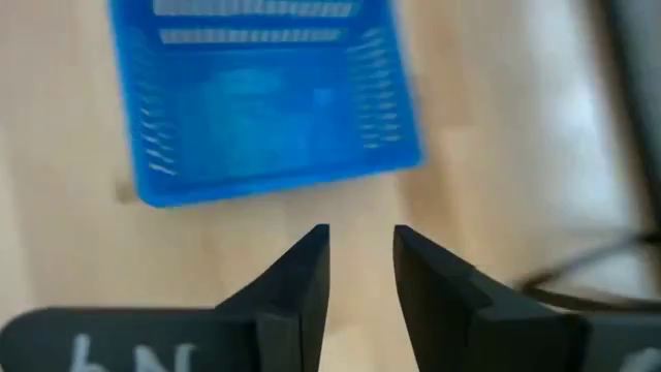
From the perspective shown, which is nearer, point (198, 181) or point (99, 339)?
point (99, 339)

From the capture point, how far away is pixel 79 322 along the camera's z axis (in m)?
0.034

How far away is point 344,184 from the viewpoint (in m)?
0.243

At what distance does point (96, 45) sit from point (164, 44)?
4.0 centimetres

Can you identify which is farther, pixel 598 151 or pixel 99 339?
pixel 598 151

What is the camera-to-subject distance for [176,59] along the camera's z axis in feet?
0.692

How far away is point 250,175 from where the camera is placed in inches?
8.65

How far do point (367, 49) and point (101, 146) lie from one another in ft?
0.576

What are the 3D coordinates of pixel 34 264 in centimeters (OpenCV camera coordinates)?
(-15.9, 4.1, 17.8)

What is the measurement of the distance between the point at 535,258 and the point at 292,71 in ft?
0.859

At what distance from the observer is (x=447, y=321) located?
69 mm

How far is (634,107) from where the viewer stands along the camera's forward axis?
0.359 meters

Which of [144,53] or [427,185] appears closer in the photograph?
[144,53]

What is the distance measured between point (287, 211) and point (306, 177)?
0.188 ft

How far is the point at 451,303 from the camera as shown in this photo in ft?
0.218

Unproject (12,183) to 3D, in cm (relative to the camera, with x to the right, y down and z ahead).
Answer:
(-17.1, -0.2, 17.8)

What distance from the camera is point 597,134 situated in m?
0.340
